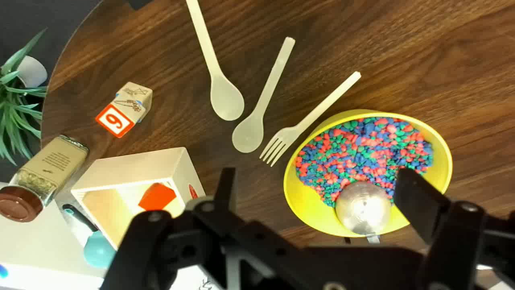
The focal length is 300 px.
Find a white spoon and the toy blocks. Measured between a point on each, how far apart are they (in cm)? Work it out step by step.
White spoon: at (213, 64), depth ≈ 31.8 cm
Toy blocks: at (132, 100), depth ≈ 31.1 cm
Offset across the image ≈ 9.3 cm
Depth offset = 31.8 − 31.1 = 0.7 cm
Distance = √(offset across the image² + depth offset²) = √(9.3² + 0.7²) = 9.3 cm
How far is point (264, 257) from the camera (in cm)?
8.2
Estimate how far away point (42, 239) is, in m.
0.98
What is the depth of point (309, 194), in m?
0.38
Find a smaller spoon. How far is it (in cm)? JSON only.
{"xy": [262, 103], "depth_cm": 33.5}
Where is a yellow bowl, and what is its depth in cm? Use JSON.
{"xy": [305, 201], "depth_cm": 37.1}
